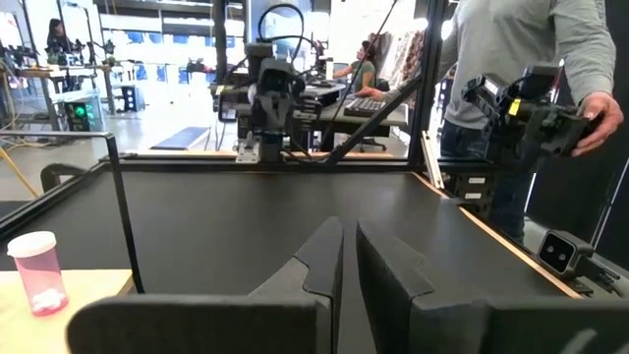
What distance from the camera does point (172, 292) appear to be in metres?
0.344

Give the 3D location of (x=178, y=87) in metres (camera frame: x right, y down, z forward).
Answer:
(-2.011, -1.352, 4.592)

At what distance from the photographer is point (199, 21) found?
4383 mm

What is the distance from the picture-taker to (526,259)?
441 millimetres

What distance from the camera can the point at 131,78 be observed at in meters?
4.425

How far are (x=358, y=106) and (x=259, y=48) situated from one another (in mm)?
647

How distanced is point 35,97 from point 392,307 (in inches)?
192.58

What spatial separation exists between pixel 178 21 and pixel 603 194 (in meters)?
4.932

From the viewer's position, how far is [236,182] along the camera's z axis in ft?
2.188

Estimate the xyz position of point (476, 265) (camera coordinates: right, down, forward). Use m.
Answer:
(0.212, 0.114, 0.421)

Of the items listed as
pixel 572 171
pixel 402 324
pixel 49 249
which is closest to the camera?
pixel 402 324

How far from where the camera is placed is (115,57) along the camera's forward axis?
4.293 m

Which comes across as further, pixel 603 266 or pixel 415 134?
pixel 415 134

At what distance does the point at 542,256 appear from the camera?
427 mm

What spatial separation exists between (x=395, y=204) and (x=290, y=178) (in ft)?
0.773

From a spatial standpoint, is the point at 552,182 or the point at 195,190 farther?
the point at 552,182

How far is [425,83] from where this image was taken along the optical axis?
0.730 m
